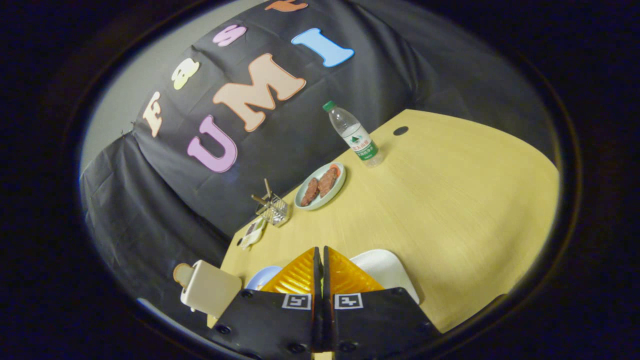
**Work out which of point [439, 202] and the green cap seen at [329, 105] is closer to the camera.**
point [439, 202]

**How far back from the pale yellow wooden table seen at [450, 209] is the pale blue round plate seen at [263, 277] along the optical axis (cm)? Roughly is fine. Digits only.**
13

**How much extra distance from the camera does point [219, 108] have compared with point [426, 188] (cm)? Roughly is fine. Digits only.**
34

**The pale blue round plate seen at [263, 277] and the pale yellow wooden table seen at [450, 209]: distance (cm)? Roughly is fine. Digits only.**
44

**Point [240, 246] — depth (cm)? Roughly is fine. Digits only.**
61

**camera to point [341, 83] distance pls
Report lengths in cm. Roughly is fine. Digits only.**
60

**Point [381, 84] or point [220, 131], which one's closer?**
point [381, 84]

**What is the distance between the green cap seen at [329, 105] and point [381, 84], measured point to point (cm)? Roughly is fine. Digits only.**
42

